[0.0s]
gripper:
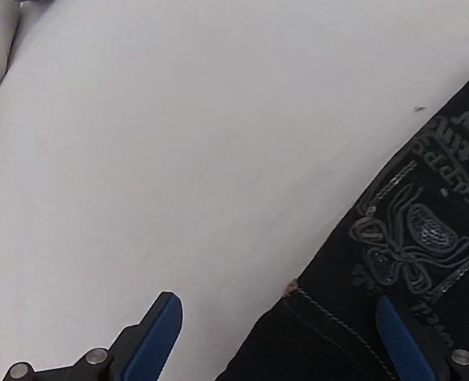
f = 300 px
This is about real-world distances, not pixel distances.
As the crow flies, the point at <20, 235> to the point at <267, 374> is 262mm.
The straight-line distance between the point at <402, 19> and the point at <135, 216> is 215mm.
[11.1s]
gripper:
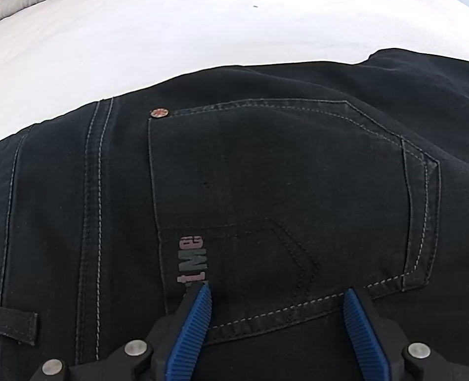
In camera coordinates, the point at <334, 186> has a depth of 138mm.
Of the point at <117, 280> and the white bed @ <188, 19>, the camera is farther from the white bed @ <188, 19>.
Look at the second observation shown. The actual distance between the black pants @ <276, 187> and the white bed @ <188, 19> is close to 323mm.
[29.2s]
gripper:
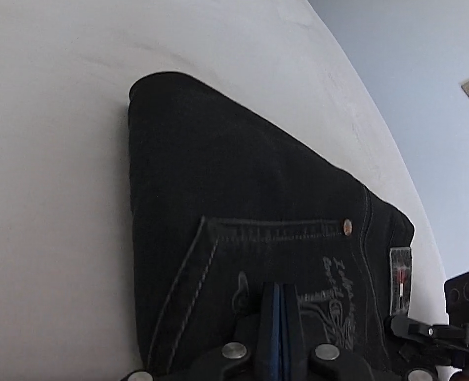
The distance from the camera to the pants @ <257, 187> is 150mm.
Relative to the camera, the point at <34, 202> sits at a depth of 114mm.
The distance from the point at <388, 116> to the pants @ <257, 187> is 1753mm.
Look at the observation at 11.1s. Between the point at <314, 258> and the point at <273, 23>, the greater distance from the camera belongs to the point at <273, 23>.
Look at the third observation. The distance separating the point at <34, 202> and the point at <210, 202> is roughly 80mm.
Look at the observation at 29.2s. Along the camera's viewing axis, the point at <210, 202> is 131mm out.
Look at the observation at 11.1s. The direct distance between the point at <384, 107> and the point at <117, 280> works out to 185mm.
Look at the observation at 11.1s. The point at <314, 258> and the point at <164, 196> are 75mm apart.
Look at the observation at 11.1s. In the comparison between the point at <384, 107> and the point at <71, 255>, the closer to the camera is the point at <71, 255>.
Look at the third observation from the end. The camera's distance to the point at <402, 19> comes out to 155mm.
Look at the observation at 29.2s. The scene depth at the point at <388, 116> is 1602mm.
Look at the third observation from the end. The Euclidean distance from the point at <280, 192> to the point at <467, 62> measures 137mm.
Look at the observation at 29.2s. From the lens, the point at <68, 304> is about 104mm away.
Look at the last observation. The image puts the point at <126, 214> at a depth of 143mm.
